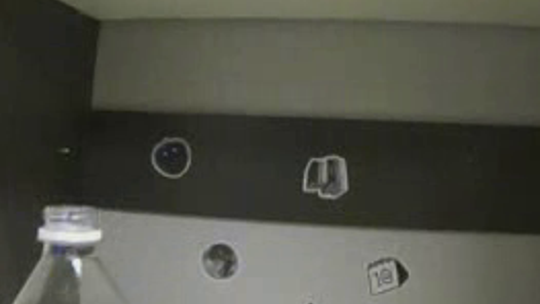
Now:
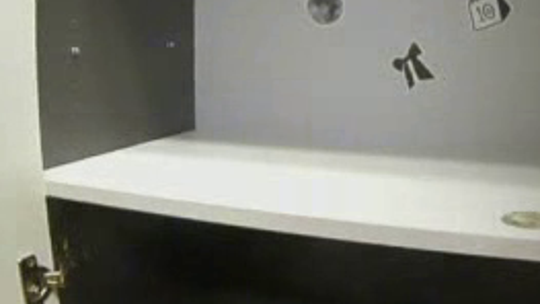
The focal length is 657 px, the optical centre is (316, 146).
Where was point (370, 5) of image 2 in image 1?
[266, 263]
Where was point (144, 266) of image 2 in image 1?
out of view
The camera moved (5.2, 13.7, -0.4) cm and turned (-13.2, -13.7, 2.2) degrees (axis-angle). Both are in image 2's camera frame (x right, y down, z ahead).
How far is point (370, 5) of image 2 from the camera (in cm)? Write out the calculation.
Same point in image 1: (266, 263)
Lens distortion: too large to triangulate
Depth: about 63.1 cm
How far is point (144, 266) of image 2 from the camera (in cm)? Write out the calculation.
Same point in image 1: out of view, so can't triangulate
Depth: about 67.8 cm
